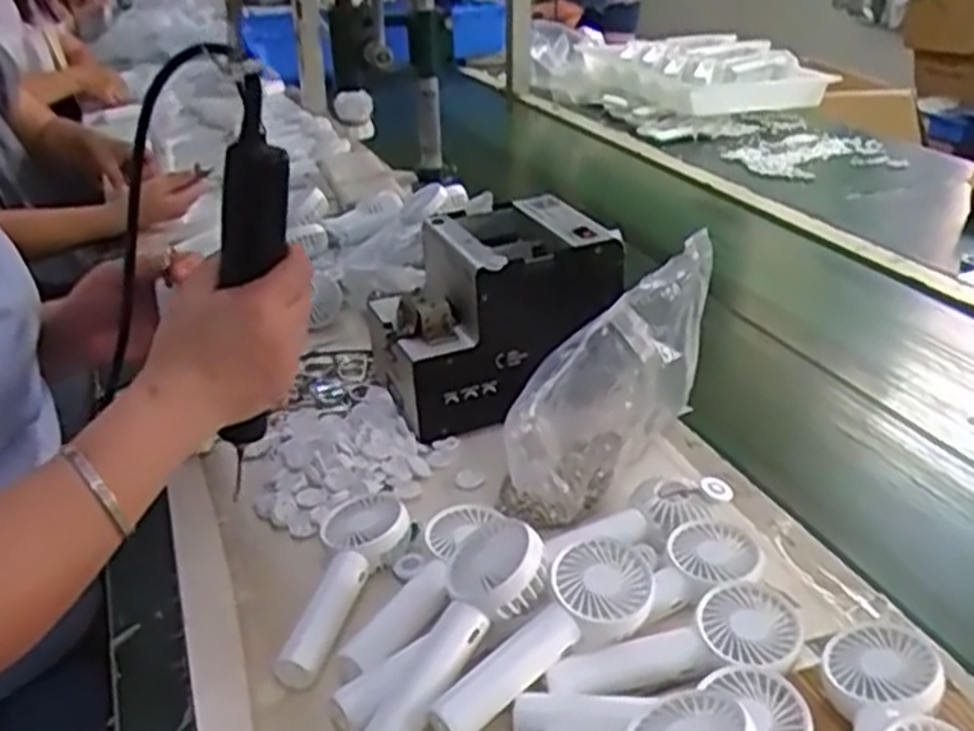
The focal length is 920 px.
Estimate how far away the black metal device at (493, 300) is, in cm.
76.9
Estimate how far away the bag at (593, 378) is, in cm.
65.6
